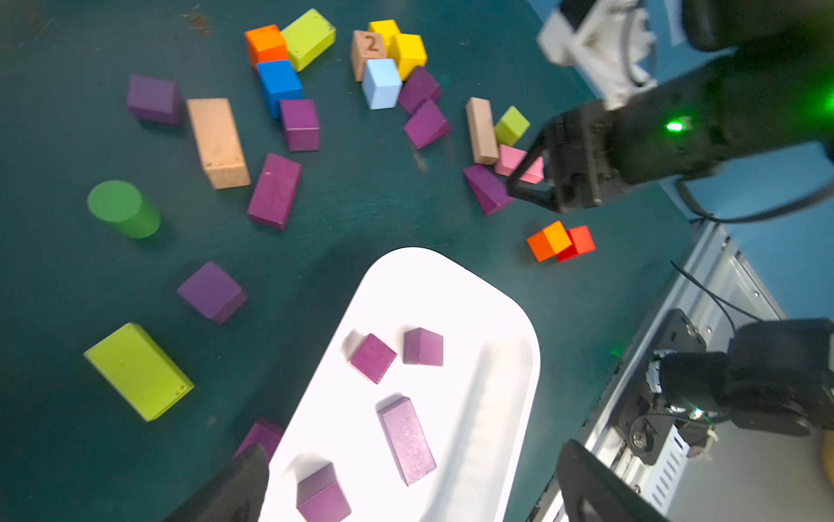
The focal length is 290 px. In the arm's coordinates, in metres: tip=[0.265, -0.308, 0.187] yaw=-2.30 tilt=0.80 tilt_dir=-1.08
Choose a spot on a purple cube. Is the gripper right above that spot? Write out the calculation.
Purple cube: pixel (212, 292)
Where the gripper would land: (346, 399)
Gap right in the picture ≈ -0.101 m
Gap up in the picture ≈ 0.073 m
Picture right, in the arm's axes = (cos(yaw), sin(yaw)) = (cos(-2.30), sin(-2.30)) = (-0.666, -0.746)
Picture up, in the arm's axes = (-sin(yaw), cos(yaw)) = (0.746, -0.666)
Move = gap right × picture right + gap up × picture up = -0.101 × (-0.666, -0.746) + 0.073 × (0.746, -0.666) = (0.122, 0.027) m
Goal = tip + move = (0.265, -0.308) + (0.122, 0.027) = (0.387, -0.281) m
Length of the move = √(0.122² + 0.027²) = 0.125 m
Lined up (within 0.02 m)? 0.125 ≥ 0.02, so no
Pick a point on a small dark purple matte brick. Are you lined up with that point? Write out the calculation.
Small dark purple matte brick: pixel (424, 343)
Where the gripper would land: (346, 399)
Gap right in the picture ≈ 0.061 m
Gap up in the picture ≈ 0.043 m
Picture right, in the arm's axes = (cos(yaw), sin(yaw)) = (cos(-2.30), sin(-2.30)) = (-0.666, -0.746)
Picture up, in the arm's axes = (-sin(yaw), cos(yaw)) = (0.746, -0.666)
Move = gap right × picture right + gap up × picture up = 0.061 × (-0.666, -0.746) + 0.043 × (0.746, -0.666) = (-0.009, -0.074) m
Goal = tip + move = (0.265, -0.308) + (-0.009, -0.074) = (0.256, -0.382) m
Length of the move = √((-0.009)² + (-0.074)²) = 0.075 m
Lined up (within 0.02 m)? 0.075 ≥ 0.02, so no
